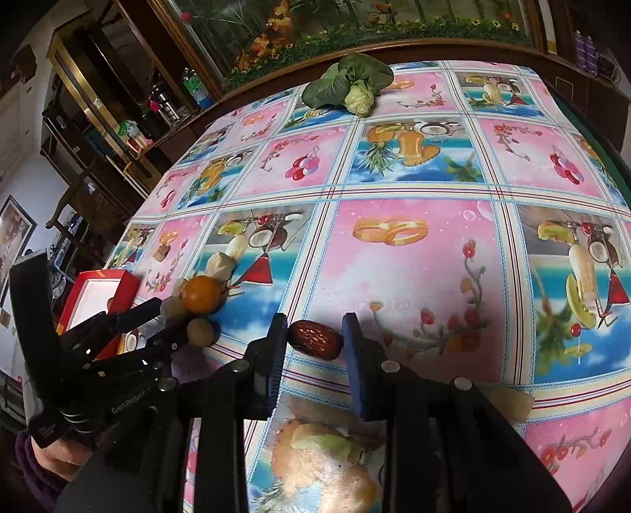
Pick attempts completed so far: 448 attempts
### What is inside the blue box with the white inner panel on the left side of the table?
The box is red, not blue, and no contents are visible.

### Now determine: the dark red date seen at (316, 339) or point (304, 281), which is farther from the camera?
point (304, 281)

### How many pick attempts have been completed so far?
So far, 448 attempts have been completed.

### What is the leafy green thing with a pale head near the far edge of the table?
A cauliflower or similar vegetable

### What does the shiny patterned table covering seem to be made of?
It seems to be made of plastic or vinyl.

